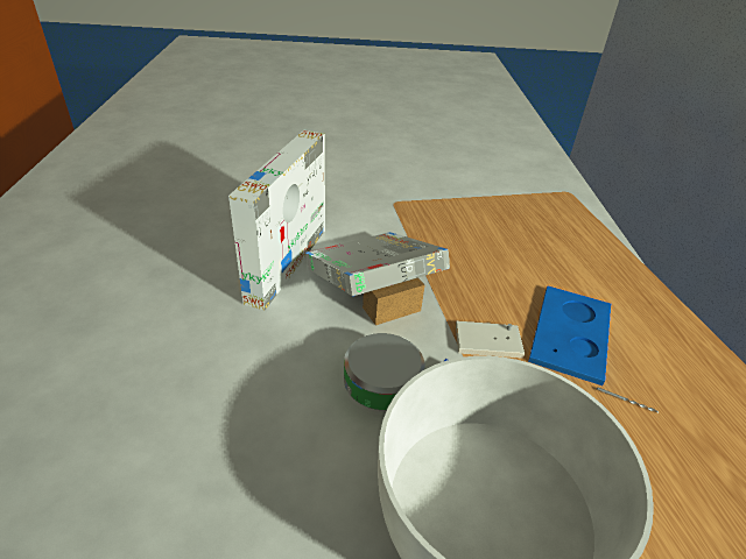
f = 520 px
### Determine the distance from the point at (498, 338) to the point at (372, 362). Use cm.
16.9 cm

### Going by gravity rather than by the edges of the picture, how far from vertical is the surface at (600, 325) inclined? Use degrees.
90 degrees

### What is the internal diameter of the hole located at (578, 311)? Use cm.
4.1 cm

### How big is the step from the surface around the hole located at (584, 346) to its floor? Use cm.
0.5 cm

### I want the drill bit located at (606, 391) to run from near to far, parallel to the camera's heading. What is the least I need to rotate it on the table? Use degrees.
65 degrees

